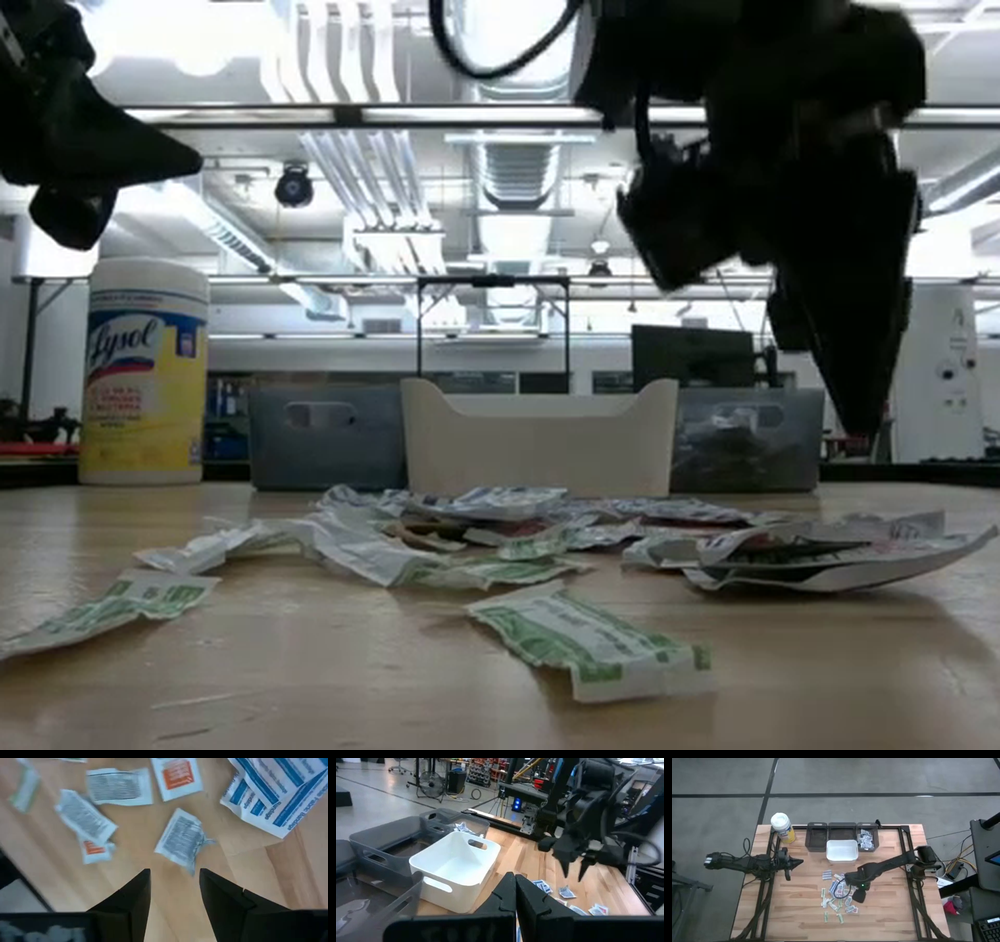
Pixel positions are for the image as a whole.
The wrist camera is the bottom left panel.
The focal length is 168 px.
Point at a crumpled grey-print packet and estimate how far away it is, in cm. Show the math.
Position in the image: (182, 839)
Edges: (166, 828), (200, 849)
Apparent span = sqrt((200 - 166)^2 + (849 - 828)^2) = 40 px
Actual span: about 3.6 cm
Distance = focal length * actual span / apparent span = 168 * 3.6 / 40 = 15.1 cm
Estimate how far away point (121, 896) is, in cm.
6.8
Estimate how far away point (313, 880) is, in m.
0.13
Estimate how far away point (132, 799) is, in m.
0.14
